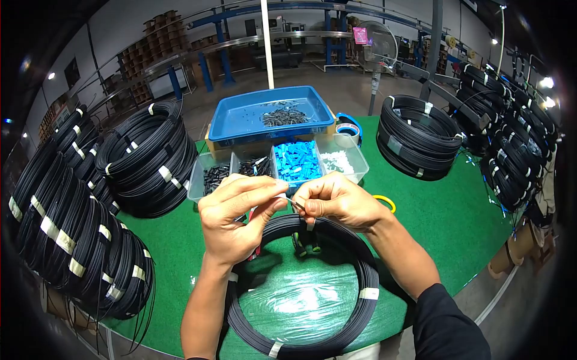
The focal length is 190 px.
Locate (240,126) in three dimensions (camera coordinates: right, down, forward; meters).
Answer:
(-0.146, -0.172, 0.547)

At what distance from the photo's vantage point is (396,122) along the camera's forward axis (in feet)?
1.438

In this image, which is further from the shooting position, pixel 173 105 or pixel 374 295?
pixel 173 105

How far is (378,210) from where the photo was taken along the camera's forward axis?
21.5cm

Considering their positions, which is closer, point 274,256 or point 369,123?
point 274,256

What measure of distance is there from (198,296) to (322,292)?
233 millimetres

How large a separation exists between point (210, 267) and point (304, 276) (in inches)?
8.41

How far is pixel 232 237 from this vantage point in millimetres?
184

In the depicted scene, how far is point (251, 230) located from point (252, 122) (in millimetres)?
448

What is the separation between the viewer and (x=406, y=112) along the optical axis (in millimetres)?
562

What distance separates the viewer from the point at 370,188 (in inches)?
18.87

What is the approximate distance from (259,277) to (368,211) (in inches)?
10.45

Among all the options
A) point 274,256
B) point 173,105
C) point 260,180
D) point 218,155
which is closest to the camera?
point 260,180

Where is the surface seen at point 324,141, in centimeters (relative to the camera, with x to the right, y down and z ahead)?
(12.3, -13.1, 58.7)

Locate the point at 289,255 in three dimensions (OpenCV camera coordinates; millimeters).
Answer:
(6, 159, 379)

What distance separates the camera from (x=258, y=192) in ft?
0.601

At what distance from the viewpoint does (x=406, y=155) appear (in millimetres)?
453

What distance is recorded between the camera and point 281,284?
1.094 feet

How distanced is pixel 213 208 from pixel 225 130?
0.430 m

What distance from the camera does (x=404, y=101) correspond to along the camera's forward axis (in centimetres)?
53.3

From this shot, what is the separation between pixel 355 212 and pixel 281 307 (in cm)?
24.5

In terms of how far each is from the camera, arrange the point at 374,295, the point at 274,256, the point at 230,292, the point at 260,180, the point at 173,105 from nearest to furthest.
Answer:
the point at 260,180 → the point at 374,295 → the point at 230,292 → the point at 274,256 → the point at 173,105

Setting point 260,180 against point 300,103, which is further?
point 300,103
